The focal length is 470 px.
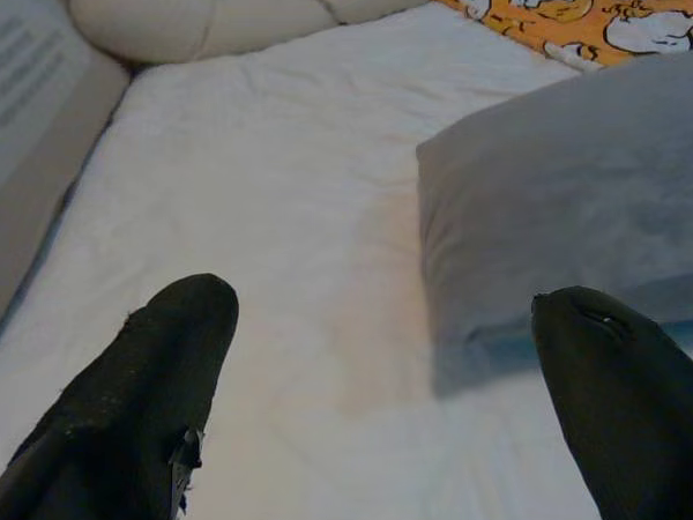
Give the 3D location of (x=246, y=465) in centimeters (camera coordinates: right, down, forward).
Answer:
(-6.4, 13.2, 30.1)

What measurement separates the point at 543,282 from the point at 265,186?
373mm

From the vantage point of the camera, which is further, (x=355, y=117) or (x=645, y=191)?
(x=355, y=117)

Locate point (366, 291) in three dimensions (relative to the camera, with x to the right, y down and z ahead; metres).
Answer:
(0.017, 0.028, 0.403)

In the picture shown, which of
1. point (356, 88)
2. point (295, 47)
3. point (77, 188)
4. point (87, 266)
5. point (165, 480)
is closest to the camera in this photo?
point (165, 480)

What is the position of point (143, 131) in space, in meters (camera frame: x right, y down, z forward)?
(-0.316, -0.201, 0.737)

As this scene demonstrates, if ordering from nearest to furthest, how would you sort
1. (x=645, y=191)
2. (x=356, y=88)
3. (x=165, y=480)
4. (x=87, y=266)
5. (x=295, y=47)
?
(x=165, y=480) → (x=645, y=191) → (x=87, y=266) → (x=356, y=88) → (x=295, y=47)

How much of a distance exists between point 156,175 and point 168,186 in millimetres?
43

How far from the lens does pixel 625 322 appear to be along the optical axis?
3.07 inches

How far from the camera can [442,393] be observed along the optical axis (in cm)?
31.9

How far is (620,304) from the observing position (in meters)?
0.085

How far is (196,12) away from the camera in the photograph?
93.1 cm

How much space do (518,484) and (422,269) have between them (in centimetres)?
19.0

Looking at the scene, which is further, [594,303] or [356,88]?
[356,88]

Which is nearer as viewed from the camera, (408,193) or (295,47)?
(408,193)

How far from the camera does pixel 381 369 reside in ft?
1.117

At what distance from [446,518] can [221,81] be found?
802mm

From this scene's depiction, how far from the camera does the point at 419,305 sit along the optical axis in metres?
0.381

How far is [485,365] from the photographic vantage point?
330 millimetres

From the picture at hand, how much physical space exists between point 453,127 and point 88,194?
0.466 metres

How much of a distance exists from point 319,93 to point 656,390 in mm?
752

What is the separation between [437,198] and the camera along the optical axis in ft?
1.124

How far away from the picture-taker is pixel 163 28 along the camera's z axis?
36.25 inches
